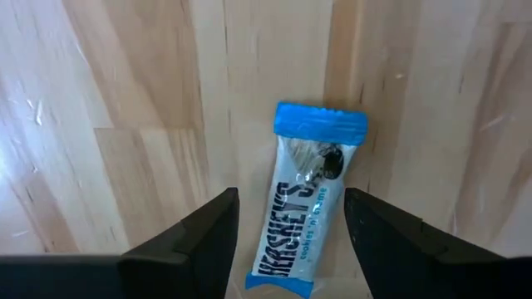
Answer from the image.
- distance gripper fingertips→the blue-and-white candy bar at (305, 218)? [inches]
= 0.4
